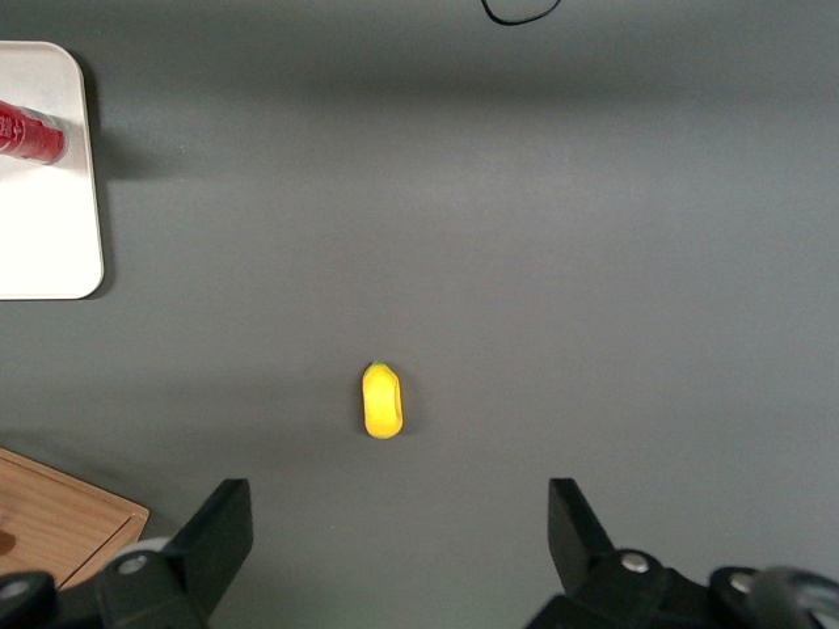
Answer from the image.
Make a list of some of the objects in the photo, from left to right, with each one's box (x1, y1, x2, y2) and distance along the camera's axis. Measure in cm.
- white tray: [0, 41, 104, 300], 55.5 cm
- red can: [0, 101, 66, 164], 48.0 cm
- wooden box: [0, 448, 148, 588], 52.2 cm
- yellow object: [362, 363, 402, 439], 55.6 cm

